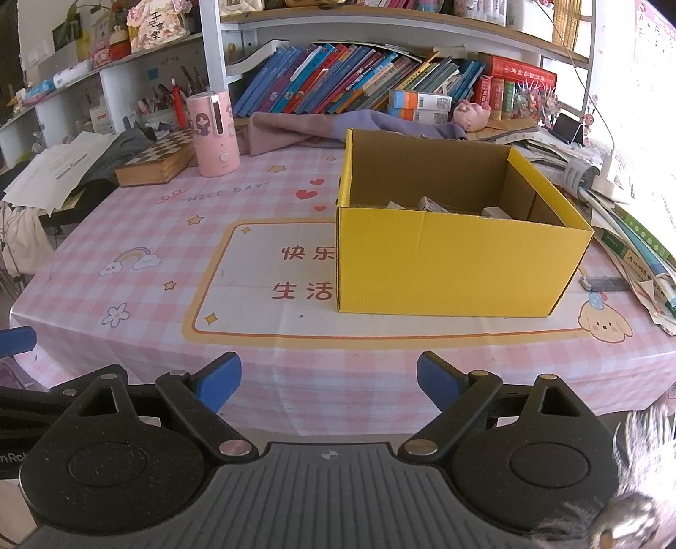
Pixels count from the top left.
> Tell me the distance between the surface at (79,268) and the surface at (548,61). Measure in cm.
133.0
> The surface at (102,115) is how far from the camera (cm)?
74.1
> From the camera's viewpoint, is the surface at (334,86) closer in than the surface at (79,268)? (yes/no)
no
> how much further is the surface at (548,61) than the surface at (216,259) from the cam
Measure in cm.
25.7
